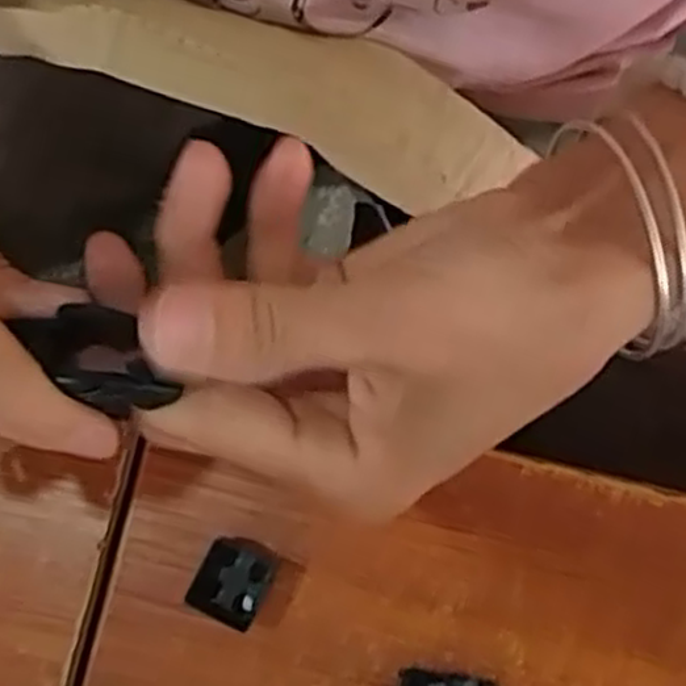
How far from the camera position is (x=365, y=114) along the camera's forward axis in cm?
29.3

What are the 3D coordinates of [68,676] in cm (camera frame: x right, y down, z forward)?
(-7.8, 9.5, 27.5)

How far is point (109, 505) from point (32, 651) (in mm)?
46

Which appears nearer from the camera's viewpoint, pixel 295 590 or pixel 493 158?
pixel 295 590

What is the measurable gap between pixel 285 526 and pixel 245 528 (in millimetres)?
12

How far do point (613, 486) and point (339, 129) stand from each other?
5.26 inches

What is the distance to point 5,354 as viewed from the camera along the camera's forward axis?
0.184m

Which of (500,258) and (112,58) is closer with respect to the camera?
(500,258)

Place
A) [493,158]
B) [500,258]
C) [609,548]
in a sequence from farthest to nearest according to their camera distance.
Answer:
[493,158]
[609,548]
[500,258]

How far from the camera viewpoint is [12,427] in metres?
0.186

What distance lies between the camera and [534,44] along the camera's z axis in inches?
13.90

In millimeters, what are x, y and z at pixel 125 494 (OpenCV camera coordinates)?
(-64, 45, 283)

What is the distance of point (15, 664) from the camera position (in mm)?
277

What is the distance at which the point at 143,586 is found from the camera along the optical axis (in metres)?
0.279

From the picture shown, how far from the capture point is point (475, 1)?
0.298 meters

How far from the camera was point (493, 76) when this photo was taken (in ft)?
1.199

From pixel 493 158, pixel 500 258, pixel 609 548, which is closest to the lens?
pixel 500 258

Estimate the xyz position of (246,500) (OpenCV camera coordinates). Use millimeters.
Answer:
(-28, 46, 282)

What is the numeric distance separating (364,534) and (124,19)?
0.175m

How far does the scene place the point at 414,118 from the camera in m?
0.303

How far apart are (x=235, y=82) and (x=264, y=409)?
0.128 metres

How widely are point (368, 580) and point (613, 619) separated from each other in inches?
2.80
